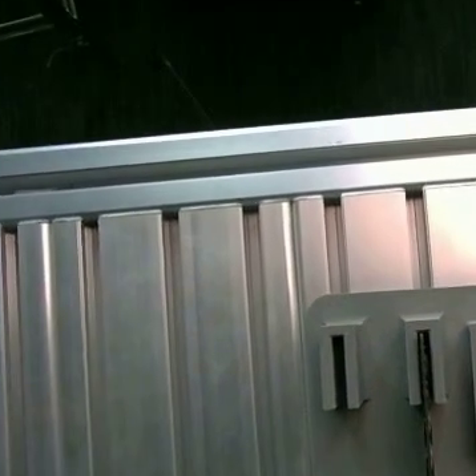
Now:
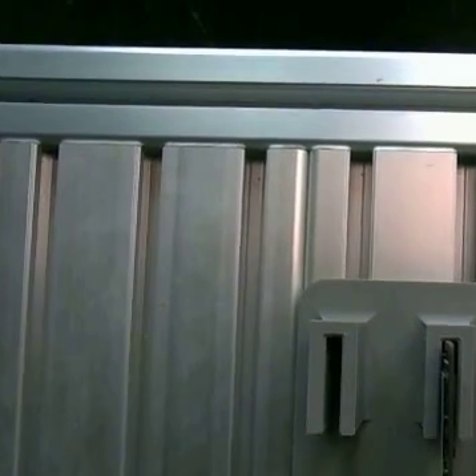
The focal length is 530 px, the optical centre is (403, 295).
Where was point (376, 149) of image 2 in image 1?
[343, 195]
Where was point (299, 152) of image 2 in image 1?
[284, 203]
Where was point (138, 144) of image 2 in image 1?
[159, 211]
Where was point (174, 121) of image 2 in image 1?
[184, 191]
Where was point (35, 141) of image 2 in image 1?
[78, 218]
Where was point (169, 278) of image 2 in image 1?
[194, 312]
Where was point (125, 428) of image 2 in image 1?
[173, 431]
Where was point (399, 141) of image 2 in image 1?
[359, 187]
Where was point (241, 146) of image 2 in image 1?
[238, 205]
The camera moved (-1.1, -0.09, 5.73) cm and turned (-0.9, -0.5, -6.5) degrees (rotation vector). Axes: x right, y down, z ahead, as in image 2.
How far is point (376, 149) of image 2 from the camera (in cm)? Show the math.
Same point in image 1: (343, 195)
Lens distortion: small
Without the rotation = (343, 195) rotated by (0.9, 0.5, 6.5) degrees = (360, 181)
Parallax in y = 181 - 149 = 32 px
Pixels from centre = 181 - 295 = -114 px
Depth = (focal length × move down - pixels from centre × move ahead) / parallax = (530 × (-0.09) - (-114) × 5.73) / 32 = (-47.7 - (-653.22)) / 32 = 605.52 / 32 = 18.9 cm
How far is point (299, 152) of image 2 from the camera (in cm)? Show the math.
Same point in image 1: (284, 203)
Lens distortion: small
Without the rotation = (284, 203) rotated by (0.9, 0.5, 6.5) degrees = (300, 182)
Parallax in y = 182 - 152 = 30 px
Pixels from centre = 182 - 295 = -113 px
Depth = (focal length × move down - pixels from centre × move ahead) / parallax = (530 × (-0.09) - (-113) × 5.73) / 30 = (-47.7 - (-647.49)) / 30 = 599.79 / 30 = 20.0 cm
